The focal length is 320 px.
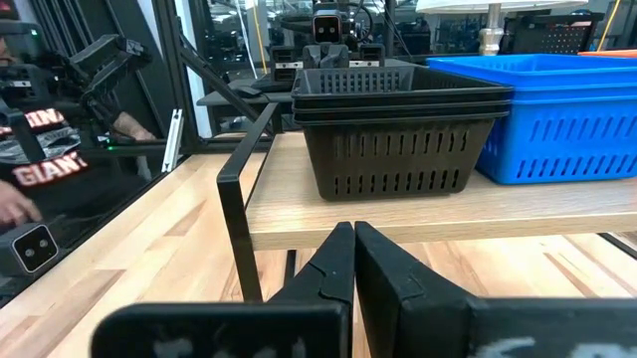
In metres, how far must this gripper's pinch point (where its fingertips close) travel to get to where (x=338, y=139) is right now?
0.073

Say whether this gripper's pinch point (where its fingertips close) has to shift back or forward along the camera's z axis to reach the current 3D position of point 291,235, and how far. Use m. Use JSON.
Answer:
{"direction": "forward", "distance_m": 0.064}

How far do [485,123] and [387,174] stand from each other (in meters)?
0.058

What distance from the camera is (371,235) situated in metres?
0.092

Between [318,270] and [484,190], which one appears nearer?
[318,270]

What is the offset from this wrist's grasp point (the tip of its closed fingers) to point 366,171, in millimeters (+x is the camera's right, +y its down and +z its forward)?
(12, -23, 75)

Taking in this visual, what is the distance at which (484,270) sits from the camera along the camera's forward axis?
0.366 meters

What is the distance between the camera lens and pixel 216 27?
3671mm

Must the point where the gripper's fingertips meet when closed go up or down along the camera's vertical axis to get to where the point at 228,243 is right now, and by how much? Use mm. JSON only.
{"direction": "down", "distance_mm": 67}

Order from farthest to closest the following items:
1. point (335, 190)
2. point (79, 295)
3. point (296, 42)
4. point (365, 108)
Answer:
point (296, 42) → point (79, 295) → point (335, 190) → point (365, 108)

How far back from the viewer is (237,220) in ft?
0.545

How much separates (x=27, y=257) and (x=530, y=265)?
0.571 metres

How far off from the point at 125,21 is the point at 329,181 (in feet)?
10.256

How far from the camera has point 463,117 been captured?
16.6 cm

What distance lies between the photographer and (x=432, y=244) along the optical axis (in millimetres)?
418

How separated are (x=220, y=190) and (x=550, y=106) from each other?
184mm

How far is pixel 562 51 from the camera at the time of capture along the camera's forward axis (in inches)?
84.55

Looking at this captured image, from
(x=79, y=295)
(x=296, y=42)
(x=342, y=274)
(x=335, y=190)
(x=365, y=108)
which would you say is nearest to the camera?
(x=342, y=274)

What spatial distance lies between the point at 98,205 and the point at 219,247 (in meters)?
0.309

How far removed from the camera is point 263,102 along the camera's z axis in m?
1.111

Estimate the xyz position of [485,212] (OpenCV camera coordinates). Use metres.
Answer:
(0.091, 0.019, 0.185)

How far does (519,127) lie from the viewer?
0.614ft

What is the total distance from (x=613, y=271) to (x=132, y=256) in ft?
1.855

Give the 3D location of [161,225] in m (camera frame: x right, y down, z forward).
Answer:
(-0.244, 0.068, 0.479)

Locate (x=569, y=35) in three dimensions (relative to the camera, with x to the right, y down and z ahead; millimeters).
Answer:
(1602, -949, 2117)

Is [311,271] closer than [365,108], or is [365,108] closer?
[311,271]

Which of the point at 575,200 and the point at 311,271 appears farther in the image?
the point at 575,200
